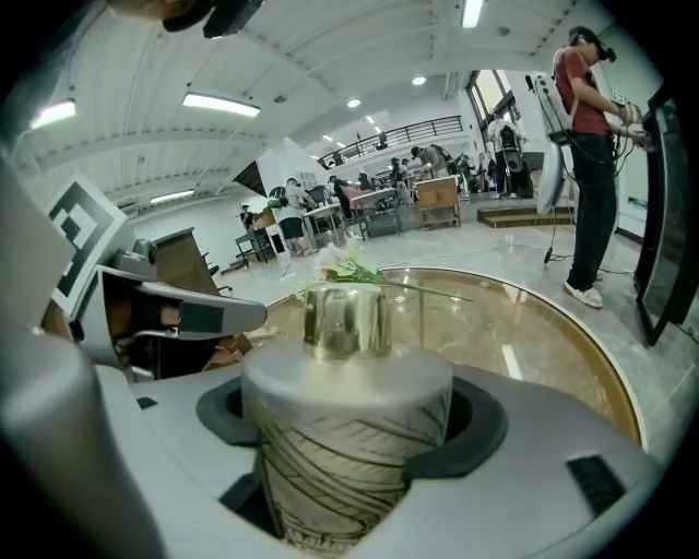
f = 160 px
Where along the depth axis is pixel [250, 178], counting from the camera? The camera is 4.09 m from pixel [250, 178].
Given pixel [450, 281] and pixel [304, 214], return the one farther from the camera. Probably pixel [304, 214].
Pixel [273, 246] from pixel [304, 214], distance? Close to 1.04 m.
